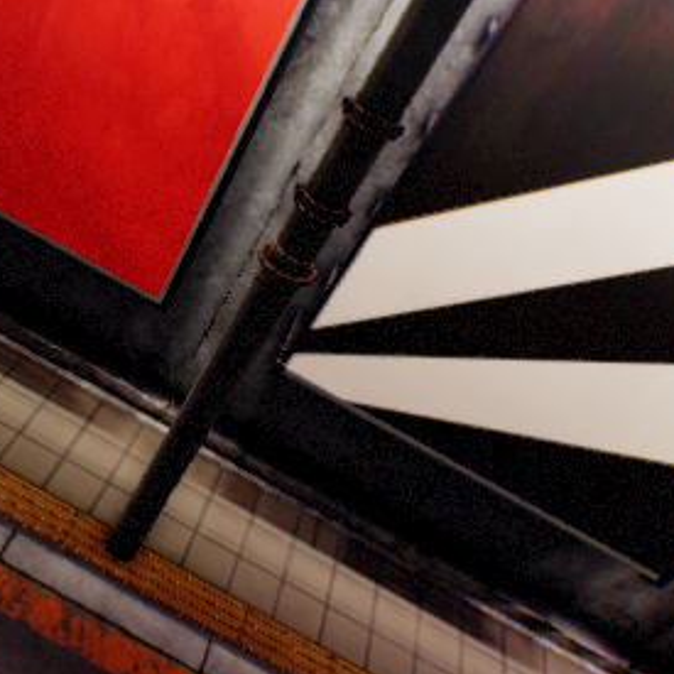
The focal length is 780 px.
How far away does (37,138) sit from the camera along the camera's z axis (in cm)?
428

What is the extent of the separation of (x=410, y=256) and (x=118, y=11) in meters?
1.98

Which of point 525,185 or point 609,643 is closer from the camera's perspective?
point 525,185

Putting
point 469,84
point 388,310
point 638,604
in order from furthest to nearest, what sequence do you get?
point 638,604 > point 388,310 > point 469,84

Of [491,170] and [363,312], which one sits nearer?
[491,170]

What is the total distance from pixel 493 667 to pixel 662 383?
8.38ft

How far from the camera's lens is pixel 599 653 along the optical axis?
20.8 feet

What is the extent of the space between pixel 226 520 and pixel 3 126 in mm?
3033

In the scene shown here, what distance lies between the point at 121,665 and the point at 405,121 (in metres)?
3.52

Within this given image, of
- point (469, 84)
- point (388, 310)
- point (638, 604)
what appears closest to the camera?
point (469, 84)

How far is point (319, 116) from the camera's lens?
471 centimetres

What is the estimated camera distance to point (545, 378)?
15.1 feet

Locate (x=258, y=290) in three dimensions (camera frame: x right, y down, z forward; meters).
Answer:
(-0.39, -0.22, 3.68)

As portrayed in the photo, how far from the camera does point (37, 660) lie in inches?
160

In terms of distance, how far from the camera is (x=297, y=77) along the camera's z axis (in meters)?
4.61

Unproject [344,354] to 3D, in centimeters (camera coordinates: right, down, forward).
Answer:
(1, 11, 471)

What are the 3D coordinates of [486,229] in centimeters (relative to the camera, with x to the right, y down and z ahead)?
(72, -55, 421)

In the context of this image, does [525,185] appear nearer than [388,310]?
Yes

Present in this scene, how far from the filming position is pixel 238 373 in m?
3.95

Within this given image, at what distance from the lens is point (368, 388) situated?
4807 millimetres

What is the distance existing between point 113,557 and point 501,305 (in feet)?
9.06

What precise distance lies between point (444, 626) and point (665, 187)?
11.3 feet

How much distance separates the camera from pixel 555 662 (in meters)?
6.21
